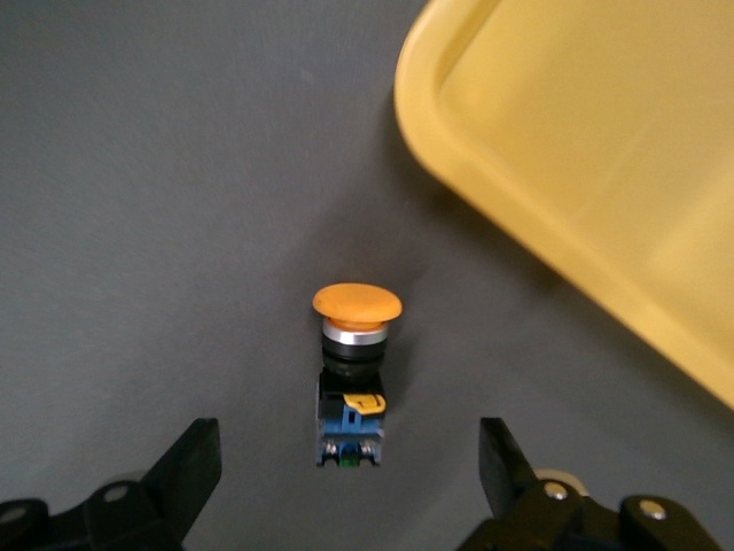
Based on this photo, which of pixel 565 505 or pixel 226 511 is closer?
pixel 565 505

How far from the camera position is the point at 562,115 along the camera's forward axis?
0.205 m

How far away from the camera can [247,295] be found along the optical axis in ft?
0.682

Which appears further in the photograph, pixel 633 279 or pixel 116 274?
pixel 633 279

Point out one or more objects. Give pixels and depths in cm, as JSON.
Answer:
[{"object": "orange-capped button", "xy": [352, 373], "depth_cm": 19.1}]

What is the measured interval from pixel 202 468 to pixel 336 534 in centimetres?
14.5

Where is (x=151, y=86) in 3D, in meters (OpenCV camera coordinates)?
(-0.090, -0.078, 0.181)

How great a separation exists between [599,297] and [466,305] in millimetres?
60

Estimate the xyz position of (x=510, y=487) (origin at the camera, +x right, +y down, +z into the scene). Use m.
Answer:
(0.036, 0.054, 0.114)

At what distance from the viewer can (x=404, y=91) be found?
6.44 inches

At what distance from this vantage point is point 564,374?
0.795ft

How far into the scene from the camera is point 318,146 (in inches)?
7.68

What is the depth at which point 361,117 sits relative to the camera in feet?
0.637

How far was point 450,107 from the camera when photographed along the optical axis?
19.7 cm

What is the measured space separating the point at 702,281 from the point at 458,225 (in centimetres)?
14.2

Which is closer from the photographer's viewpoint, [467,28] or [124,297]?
[467,28]

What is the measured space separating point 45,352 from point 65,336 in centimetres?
1.2

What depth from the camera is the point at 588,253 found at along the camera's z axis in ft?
0.634
